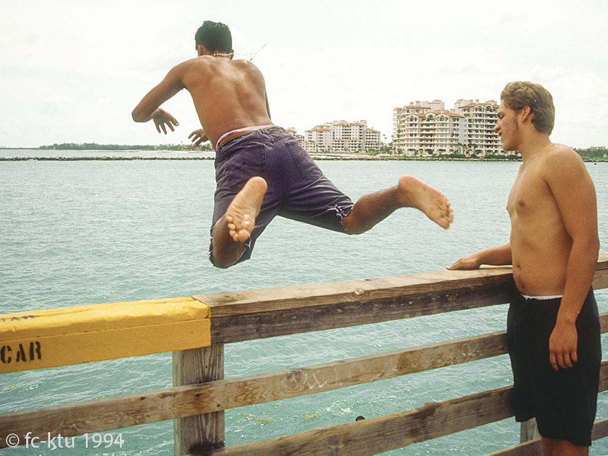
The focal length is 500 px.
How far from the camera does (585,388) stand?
2.21 metres

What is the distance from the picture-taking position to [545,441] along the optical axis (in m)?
2.34

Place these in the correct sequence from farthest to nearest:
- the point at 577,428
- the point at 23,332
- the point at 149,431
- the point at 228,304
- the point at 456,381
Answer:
the point at 456,381
the point at 149,431
the point at 577,428
the point at 228,304
the point at 23,332

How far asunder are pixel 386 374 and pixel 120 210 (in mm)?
40438

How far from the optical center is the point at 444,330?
1114 cm

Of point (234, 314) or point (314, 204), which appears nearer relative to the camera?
point (234, 314)

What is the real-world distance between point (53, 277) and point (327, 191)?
57.4 ft

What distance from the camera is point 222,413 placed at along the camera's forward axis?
73.9 inches

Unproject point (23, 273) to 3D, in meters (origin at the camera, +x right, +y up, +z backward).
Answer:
(-10.08, -1.64, -18.15)

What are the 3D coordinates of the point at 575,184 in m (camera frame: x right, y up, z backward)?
(1.16, 0.18, -2.16)

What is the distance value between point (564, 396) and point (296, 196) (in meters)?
1.56

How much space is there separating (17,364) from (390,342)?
32.4ft

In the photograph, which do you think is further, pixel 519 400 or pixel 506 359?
pixel 506 359

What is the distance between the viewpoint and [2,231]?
27.8 metres

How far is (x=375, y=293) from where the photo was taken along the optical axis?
206cm

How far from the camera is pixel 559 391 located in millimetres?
2242

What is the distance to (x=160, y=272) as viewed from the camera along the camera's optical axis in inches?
740

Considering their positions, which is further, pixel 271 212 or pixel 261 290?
pixel 271 212

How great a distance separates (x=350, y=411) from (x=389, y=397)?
0.99m

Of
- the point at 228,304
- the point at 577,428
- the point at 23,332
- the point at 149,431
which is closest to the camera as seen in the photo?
the point at 23,332

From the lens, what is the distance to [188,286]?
1667 cm

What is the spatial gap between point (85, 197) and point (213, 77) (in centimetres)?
5218

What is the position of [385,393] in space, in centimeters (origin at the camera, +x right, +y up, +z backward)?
(134, -272, -832)
